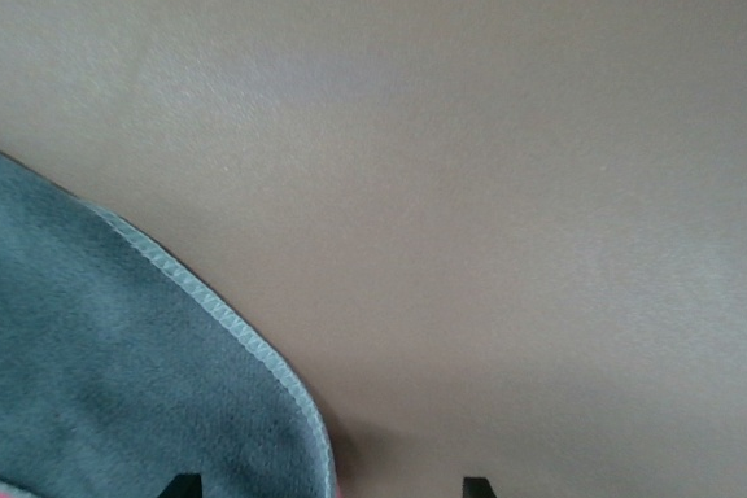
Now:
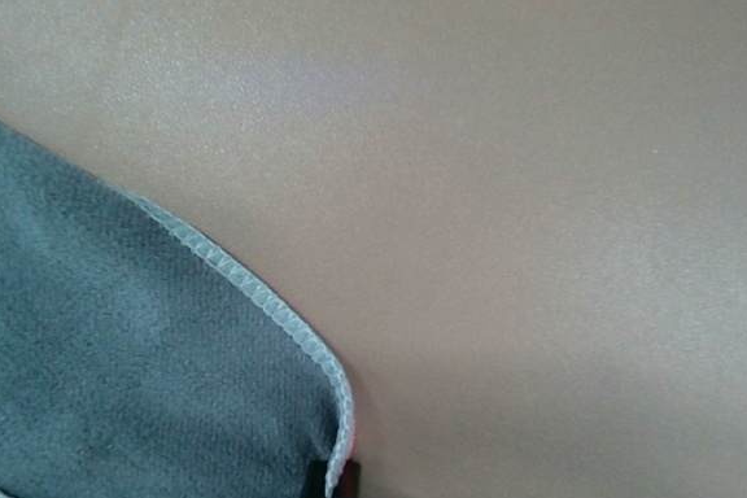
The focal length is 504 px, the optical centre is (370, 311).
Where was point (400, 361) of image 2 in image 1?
[382, 351]
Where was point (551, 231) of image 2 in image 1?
[513, 238]
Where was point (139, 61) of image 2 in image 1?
[154, 92]
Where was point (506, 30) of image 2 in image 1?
[472, 64]
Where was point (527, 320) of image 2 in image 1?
[493, 316]
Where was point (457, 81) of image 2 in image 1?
[429, 108]
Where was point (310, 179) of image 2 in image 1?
[303, 193]
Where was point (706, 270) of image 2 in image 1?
[649, 271]
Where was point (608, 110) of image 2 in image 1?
[562, 133]
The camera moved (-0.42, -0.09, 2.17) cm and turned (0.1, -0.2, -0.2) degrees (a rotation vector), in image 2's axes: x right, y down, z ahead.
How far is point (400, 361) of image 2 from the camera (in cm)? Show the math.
In image 1: (382, 351)
Lens distortion: small
Corrected for the turn = (382, 351) rotated by (-0.1, 0.2, 0.2) degrees = (384, 352)
Disparity in x = 384 - 400 = -16 px
Pixels from centre = 384 - 370 = 14 px
Depth = (focal length * move right - pixels from centre * move ahead) / disparity = (504 * (-0.42) - 14 * 2.17) / (-16) = (-211.68 - 30.38) / (-16) = -242.06 / (-16) = 15.1 cm
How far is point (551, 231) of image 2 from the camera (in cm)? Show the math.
In image 1: (513, 238)
Lens distortion: small
Corrected for the turn = (513, 238) rotated by (-0.1, 0.2, 0.2) degrees = (515, 239)
Disparity in x = 515 - 551 = -36 px
Pixels from centre = 515 - 370 = 145 px
Depth = (focal length * move right - pixels from centre * move ahead) / disparity = (504 * (-0.42) - 145 * 2.17) / (-36) = (-211.68 - 314.65) / (-36) = -526.33 / (-36) = 14.6 cm
